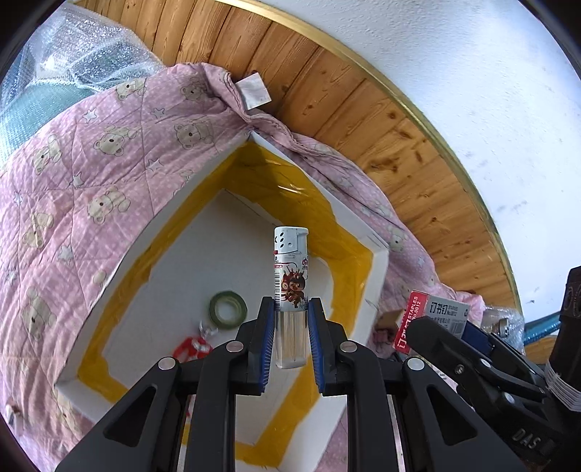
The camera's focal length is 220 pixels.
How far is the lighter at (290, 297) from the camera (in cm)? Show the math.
Actual size ~ 1.8 cm
Edges: (274, 297), (308, 297)
Apparent size = 308 - 274 = 34 px
Depth = focal length * actual size / apparent size = 220 * 1.8 / 34 = 11.6 cm
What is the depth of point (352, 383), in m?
0.063
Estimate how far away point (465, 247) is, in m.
0.423
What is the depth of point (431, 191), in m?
0.367
